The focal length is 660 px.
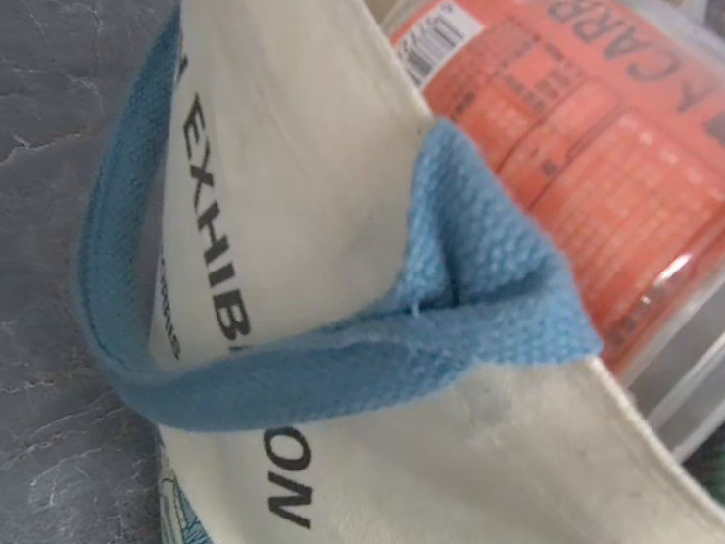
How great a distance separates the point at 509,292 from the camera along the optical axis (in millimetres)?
92

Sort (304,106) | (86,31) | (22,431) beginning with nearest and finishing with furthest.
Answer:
(304,106), (22,431), (86,31)

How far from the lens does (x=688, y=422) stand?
0.101m

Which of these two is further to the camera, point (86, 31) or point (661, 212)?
point (86, 31)

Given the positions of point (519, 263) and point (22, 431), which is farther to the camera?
point (22, 431)

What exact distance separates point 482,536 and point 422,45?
0.092 metres

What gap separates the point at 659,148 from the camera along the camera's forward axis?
0.365ft

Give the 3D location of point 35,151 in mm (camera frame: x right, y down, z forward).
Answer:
(-126, -41, 282)

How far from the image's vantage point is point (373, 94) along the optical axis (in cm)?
10.5

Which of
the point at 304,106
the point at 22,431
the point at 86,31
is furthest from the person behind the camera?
the point at 86,31

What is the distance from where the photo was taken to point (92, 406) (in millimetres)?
256

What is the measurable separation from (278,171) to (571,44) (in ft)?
0.192

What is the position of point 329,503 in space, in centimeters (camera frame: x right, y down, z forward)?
(-0.7, 5.1, 15.0)

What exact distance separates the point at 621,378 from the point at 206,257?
87 millimetres

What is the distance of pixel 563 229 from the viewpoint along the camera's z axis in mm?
114

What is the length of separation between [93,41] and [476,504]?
0.888 feet

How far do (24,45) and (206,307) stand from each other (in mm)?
202

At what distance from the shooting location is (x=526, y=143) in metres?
0.120

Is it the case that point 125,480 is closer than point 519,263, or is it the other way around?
point 519,263

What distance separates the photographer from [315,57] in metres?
0.112

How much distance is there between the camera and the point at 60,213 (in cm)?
27.8

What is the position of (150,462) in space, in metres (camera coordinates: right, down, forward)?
(-0.081, 0.071, 0.259)
